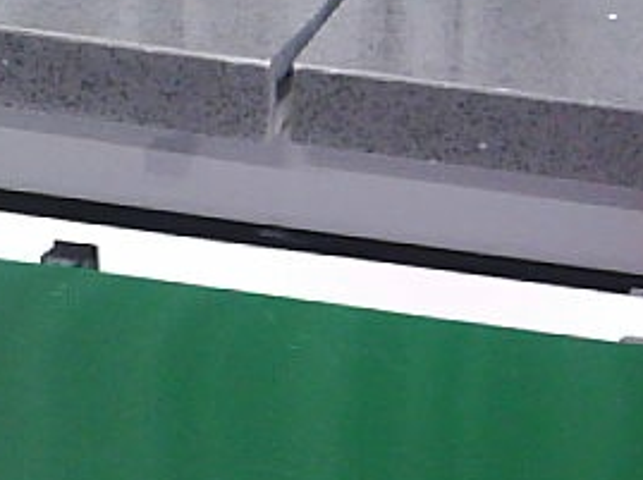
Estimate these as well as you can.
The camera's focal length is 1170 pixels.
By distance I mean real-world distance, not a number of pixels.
Prompt: How far are point 288,407 and point 443,232 from each other? Write numbers in words.
Response: Twenty-six centimetres.

Prompt: What's the camera's distance to point 311,53? Write numbers in words.
Response: Fifty-six centimetres.

Prompt: How far is point 175,306 from where the picture was taken? Write numbers in words.
Response: Thirty-eight centimetres.

Prompt: the depth at point 395,58? Write numbers in words.
Response: Fifty-six centimetres.

Prompt: Estimate how far from the lens point 190,101 is. Write numbers in words.
Response: Fifty-five centimetres.

Prompt: What is the distance between point 395,58 and point 221,65, measured point to point? Write numbers in words.
Response: Eight centimetres.

Prompt: the depth at point 288,407? Write numbers in words.
Response: Thirty-three centimetres.

